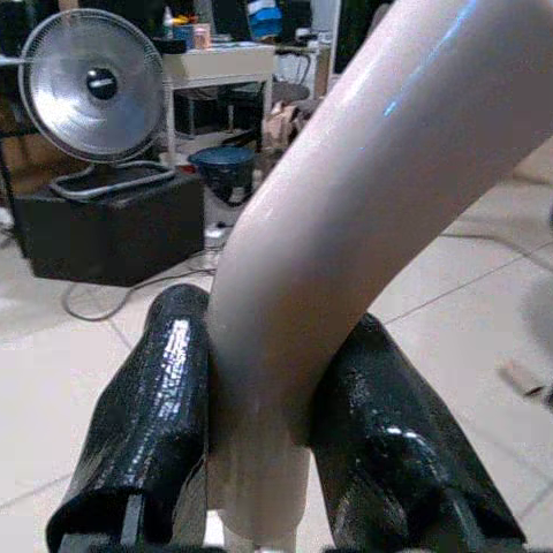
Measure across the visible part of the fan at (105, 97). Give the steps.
Real size ~ 40.4 cm
Edges: (30, 117), (163, 83)
Size in the image = sqrt((163 - 30)**2 + (117 - 83)**2) = 137 px
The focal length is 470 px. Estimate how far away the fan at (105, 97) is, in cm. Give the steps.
Distance from the camera = focal length * real size / size in the image = 470 * 40.4 / 137 = 138.6 cm
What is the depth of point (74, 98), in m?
1.353
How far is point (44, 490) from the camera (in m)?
0.886
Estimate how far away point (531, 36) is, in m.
0.082
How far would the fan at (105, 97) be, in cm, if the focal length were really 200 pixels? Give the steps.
Distance from the camera = focal length * real size / size in the image = 200 * 40.4 / 137 = 59.0 cm
